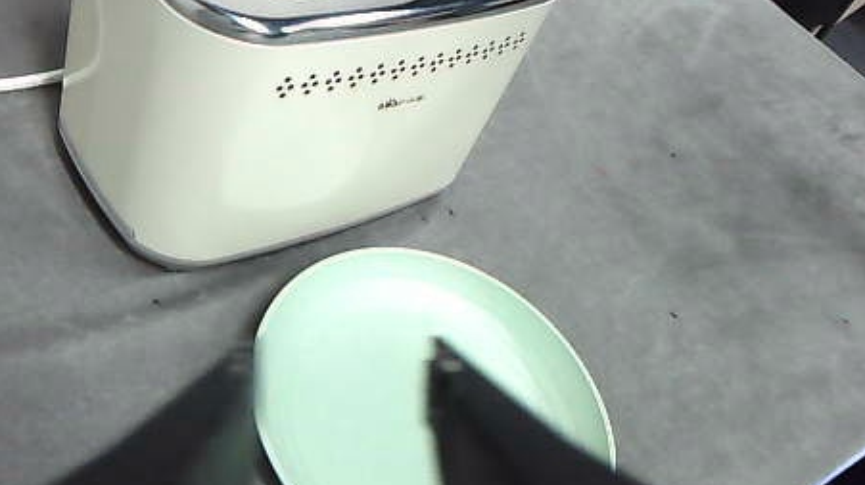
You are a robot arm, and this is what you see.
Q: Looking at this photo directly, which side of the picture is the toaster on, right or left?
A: left
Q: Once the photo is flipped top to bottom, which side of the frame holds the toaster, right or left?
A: left
